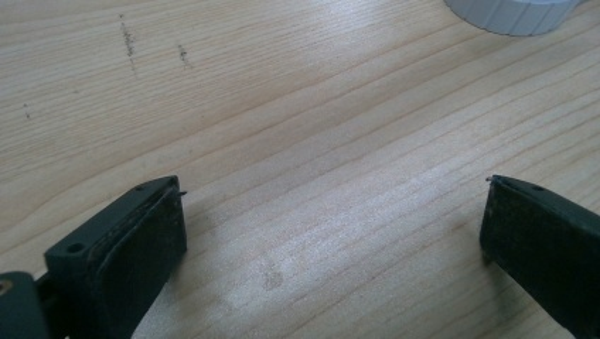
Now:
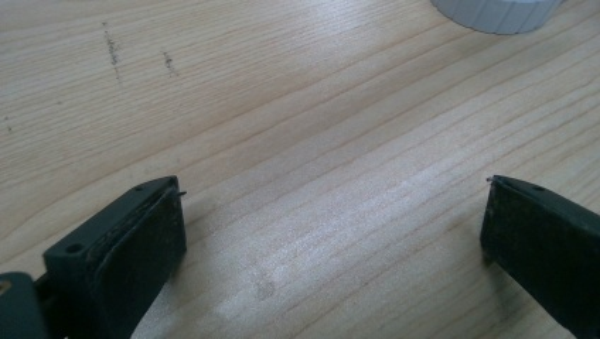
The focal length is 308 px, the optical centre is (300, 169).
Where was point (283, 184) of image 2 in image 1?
[293, 177]
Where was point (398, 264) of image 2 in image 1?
[405, 260]
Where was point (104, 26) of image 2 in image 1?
[120, 18]
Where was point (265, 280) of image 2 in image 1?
[273, 270]
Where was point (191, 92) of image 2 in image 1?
[205, 85]
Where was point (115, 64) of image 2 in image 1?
[130, 55]
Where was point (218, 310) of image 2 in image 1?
[226, 298]
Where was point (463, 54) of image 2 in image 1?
[476, 54]
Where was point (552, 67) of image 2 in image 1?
[566, 69]
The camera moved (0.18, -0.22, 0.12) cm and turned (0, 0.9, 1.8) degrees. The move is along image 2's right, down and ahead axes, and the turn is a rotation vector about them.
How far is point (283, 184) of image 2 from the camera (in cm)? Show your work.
Match in image 1: (293, 177)
Lens distortion: small
Corrected for the turn = (293, 177) rotated by (0, -0.9, -1.8) degrees = (288, 177)
Parallax in y = 177 - 184 = -7 px, too small to triangulate
Depth: about 10.5 cm
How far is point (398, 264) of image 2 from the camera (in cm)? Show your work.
Match in image 1: (405, 260)
Lens distortion: small
Corrected for the turn = (405, 260) rotated by (0, -0.9, -1.8) degrees = (402, 256)
Parallax in y = 256 - 264 = -8 px, too small to triangulate
Depth: about 9.3 cm
